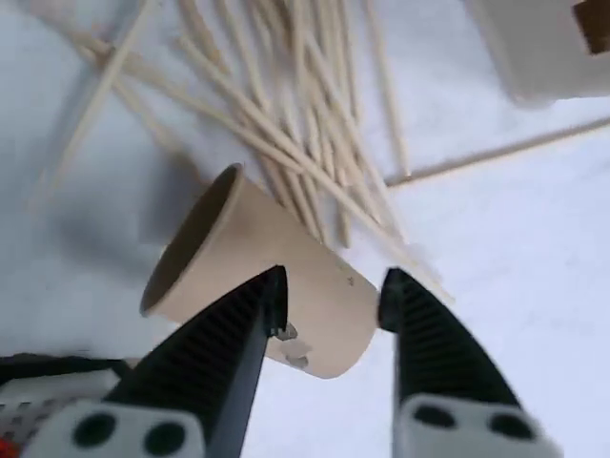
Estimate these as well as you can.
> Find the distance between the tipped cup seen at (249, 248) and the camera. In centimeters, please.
About 15.7 cm.
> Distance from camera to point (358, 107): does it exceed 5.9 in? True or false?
True.
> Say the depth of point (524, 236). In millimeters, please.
About 262 mm.
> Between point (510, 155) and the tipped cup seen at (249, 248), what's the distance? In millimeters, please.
About 175 mm.
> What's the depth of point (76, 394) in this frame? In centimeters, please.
About 21.1 cm.
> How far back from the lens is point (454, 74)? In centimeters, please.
About 23.5 cm.
